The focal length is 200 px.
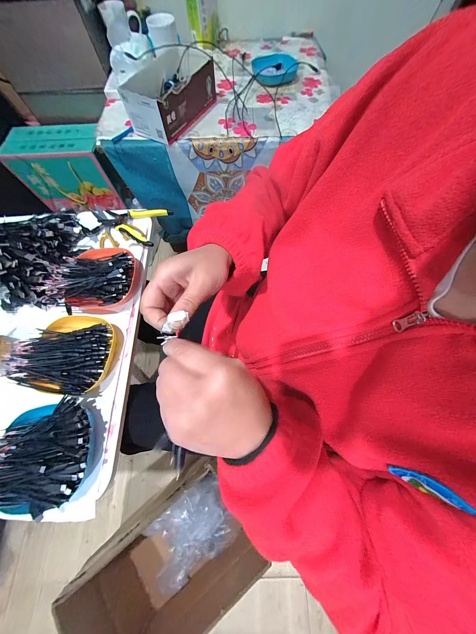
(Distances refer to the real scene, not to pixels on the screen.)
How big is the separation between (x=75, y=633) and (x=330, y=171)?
109.9cm

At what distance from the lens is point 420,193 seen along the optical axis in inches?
5.79

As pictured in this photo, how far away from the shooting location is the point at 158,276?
8.13 inches

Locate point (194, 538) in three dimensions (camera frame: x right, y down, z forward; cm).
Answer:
(-10.7, 54.0, 50.0)

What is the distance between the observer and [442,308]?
154mm

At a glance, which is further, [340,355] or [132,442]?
[132,442]

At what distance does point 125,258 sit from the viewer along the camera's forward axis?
41.7cm

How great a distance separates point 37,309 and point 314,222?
54.6 centimetres

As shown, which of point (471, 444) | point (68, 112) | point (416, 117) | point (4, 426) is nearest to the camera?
point (471, 444)

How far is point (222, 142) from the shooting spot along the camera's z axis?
1.911 ft

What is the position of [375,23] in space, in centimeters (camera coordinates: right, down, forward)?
(55.7, -118.8, 82.8)

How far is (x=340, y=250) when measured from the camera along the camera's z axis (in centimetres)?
21.9

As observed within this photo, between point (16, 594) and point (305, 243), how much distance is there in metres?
1.309

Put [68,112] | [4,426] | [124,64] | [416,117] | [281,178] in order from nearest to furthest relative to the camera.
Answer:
[416,117] < [281,178] < [4,426] < [124,64] < [68,112]

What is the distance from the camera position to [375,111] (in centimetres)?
17.9

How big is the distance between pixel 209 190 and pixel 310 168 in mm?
586

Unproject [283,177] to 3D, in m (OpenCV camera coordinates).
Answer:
(0.064, -0.195, 0.287)

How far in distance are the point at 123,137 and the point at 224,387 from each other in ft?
2.535

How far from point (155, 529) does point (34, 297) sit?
1.946ft

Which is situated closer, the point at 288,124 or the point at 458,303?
the point at 458,303

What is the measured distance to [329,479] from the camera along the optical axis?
0.165 meters

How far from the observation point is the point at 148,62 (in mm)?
596

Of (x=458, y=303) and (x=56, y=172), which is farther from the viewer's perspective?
(x=56, y=172)
